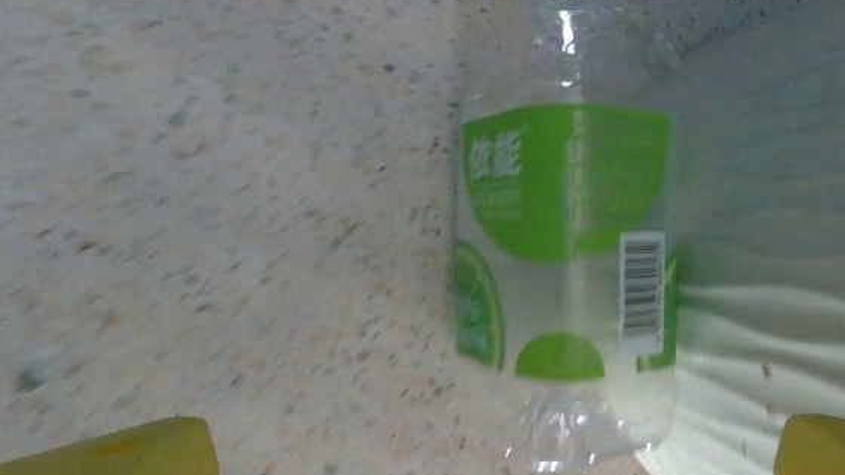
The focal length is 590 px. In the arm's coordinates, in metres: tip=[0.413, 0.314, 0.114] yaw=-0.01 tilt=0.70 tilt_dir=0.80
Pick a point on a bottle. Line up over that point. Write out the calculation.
Bottle: pixel (568, 128)
Spot straight below the gripper: (330, 350)
Offset right in the picture ≈ 0.046 m
Offset up in the picture ≈ 0.060 m
Picture right, in the arm's axes = (cos(yaw), sin(yaw)) = (cos(-0.01), sin(-0.01)) = (1.000, -0.010)
Picture up, in the arm's axes = (-sin(yaw), cos(yaw)) = (0.010, 1.000)
Move = offset right × picture right + offset up × picture up = 0.046 × (1.000, -0.010) + 0.060 × (0.010, 1.000) = (0.047, 0.060) m
New position = tip + move = (0.413, 0.314) + (0.047, 0.060) = (0.460, 0.374) m
Distance to move = √(0.047² + 0.060²) = 0.076 m
Lined up already (within 0.02 m)? 0.076 ≥ 0.02, so no
